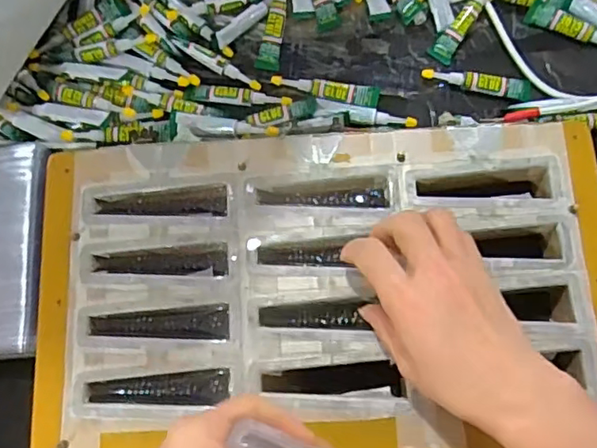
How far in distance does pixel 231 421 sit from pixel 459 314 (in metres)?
0.131

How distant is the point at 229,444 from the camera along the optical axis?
294 mm

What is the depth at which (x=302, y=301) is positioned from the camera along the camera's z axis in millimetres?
388

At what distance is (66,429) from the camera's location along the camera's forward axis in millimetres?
367

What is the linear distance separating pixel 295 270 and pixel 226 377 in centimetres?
8.3

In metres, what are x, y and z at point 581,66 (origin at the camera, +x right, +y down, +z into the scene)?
(0.230, -0.128, 0.472)

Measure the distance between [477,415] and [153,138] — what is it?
296 mm

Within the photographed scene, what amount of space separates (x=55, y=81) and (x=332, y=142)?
0.228 m

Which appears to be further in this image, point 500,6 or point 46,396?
point 500,6

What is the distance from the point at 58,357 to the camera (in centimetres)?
37.8

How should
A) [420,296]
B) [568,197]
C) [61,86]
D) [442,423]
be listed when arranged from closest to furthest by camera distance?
[420,296]
[442,423]
[568,197]
[61,86]

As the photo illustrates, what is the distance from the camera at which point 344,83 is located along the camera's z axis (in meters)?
0.459

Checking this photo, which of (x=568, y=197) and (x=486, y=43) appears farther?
(x=486, y=43)

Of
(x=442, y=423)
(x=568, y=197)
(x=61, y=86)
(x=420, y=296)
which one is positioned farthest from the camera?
(x=61, y=86)

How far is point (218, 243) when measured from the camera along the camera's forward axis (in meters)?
0.399

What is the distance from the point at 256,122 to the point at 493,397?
0.263 m

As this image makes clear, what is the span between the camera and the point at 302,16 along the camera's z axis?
479mm

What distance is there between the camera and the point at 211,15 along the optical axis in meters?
0.472

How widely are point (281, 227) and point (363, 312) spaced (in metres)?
0.080

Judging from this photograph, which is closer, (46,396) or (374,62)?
(46,396)

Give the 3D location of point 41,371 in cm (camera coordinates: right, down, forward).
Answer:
(-16.6, 9.6, 37.6)

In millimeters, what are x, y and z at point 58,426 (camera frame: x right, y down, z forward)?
(-152, 128, 368)

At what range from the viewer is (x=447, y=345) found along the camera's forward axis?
305mm
